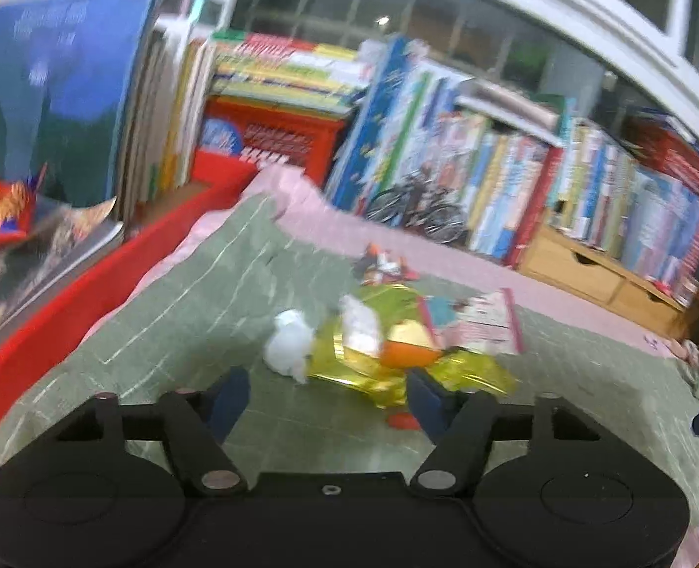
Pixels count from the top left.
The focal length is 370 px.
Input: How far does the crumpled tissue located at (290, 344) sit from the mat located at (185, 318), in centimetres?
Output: ~7.0 centimetres
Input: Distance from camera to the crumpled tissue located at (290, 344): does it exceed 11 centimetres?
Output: Yes
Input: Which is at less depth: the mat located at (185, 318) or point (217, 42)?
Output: The mat located at (185, 318)
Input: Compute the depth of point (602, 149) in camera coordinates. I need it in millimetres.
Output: ~549 millimetres
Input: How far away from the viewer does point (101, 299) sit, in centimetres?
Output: ~20.3 centimetres
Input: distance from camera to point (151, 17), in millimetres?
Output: ~214 millimetres
